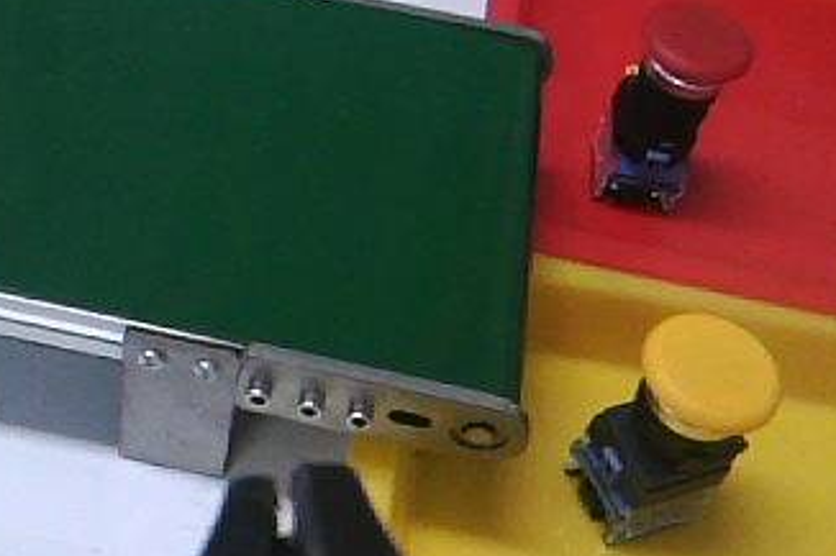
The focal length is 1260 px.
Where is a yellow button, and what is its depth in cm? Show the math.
Location: (711, 372)
Opposite edges: (691, 313), (731, 435)
Span in the image = √((731 - 691)² + (435 - 313)²) = 128 px
Real span ≈ 3.6 cm
Distance = focal length · real span / span in the image = 1260 · 3.6 / 128 = 35.4 cm
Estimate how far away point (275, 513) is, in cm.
10.8
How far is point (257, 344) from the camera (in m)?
0.344
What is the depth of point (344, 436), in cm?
40.6
